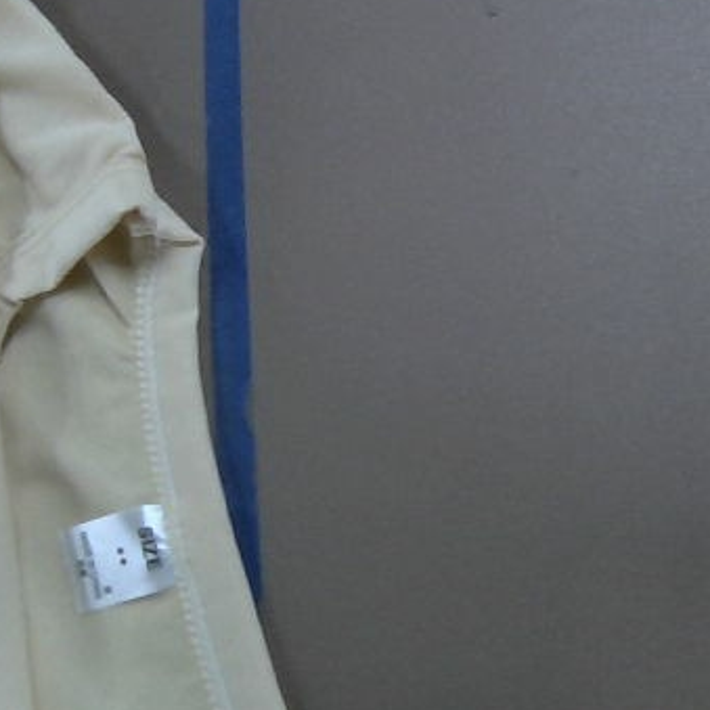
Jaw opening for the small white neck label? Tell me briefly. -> 2 centimeters wide.
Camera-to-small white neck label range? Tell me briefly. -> About 23 centimeters.
